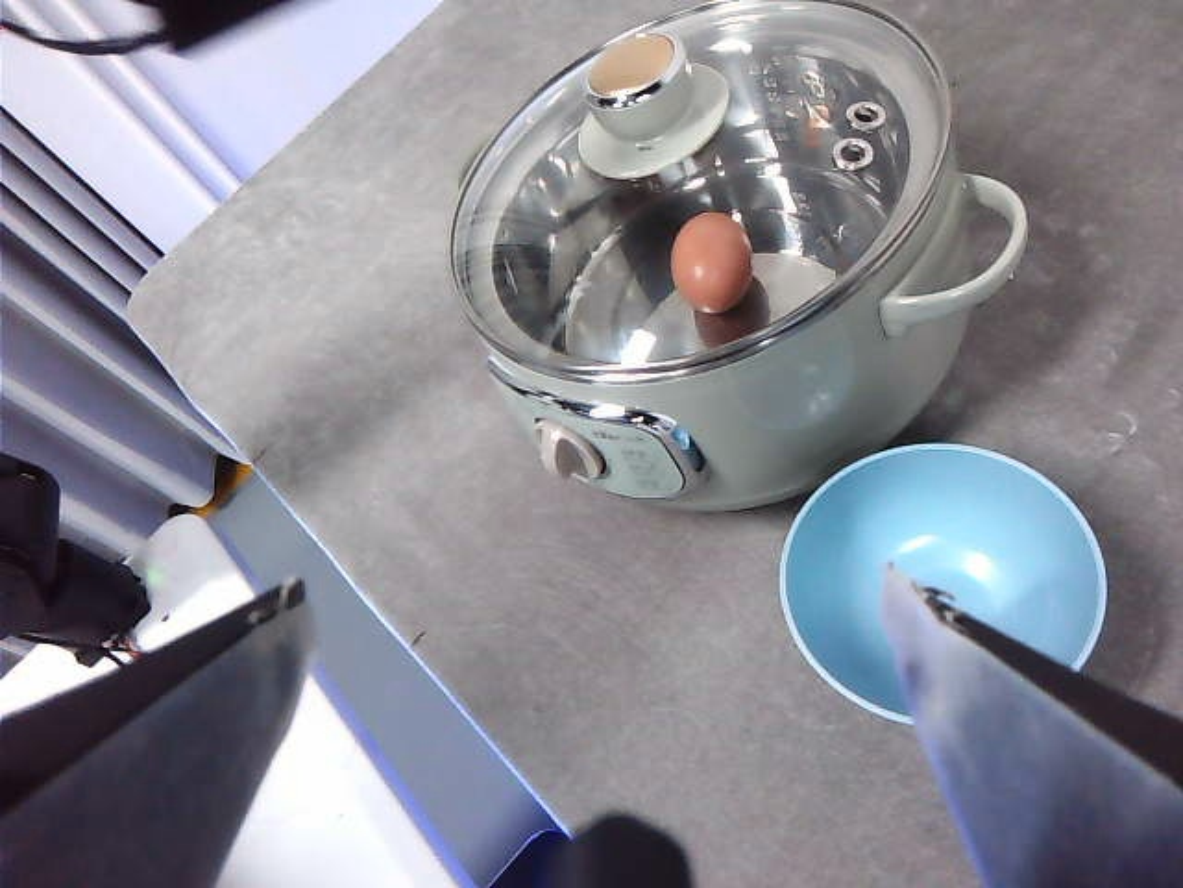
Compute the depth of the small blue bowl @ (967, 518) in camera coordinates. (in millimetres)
Close to 374 millimetres.
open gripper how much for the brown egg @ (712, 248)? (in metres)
0.040 metres wide.
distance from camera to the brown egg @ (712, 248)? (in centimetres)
Roughly 41.8 centimetres from the viewpoint.
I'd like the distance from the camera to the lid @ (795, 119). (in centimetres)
42.9 centimetres or so.
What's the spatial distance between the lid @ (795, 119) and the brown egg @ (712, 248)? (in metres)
Looks like 0.082 metres.
